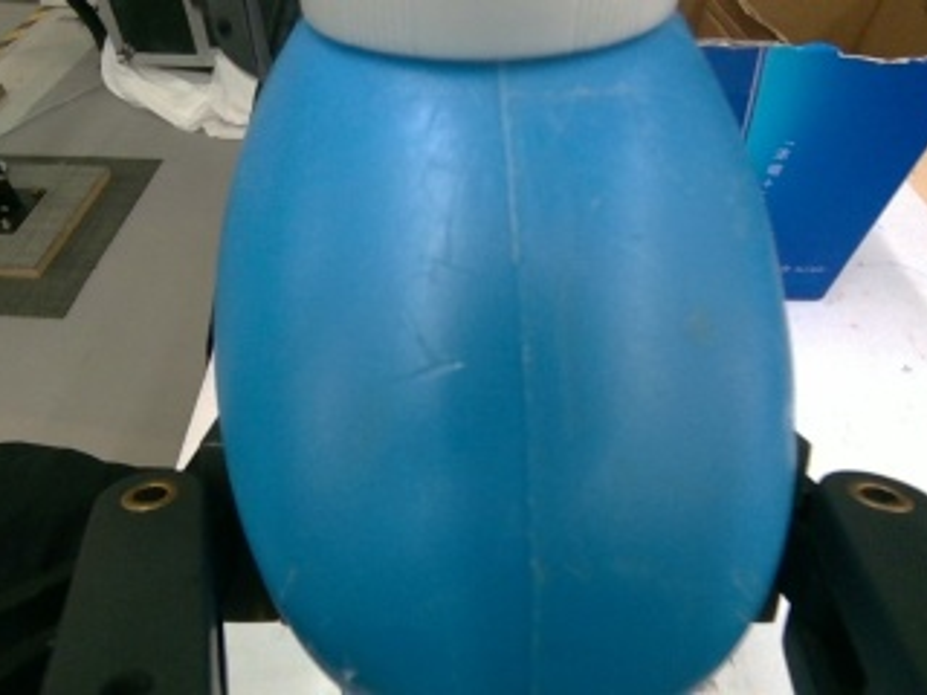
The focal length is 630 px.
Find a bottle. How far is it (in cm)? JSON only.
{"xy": [505, 383], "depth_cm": 5.6}
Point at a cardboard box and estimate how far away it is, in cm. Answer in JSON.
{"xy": [844, 73], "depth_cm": 29.1}
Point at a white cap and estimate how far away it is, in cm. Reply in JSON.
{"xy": [473, 30], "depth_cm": 5.5}
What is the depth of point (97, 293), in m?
1.362
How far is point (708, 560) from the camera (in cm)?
6.1
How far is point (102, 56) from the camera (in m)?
1.926
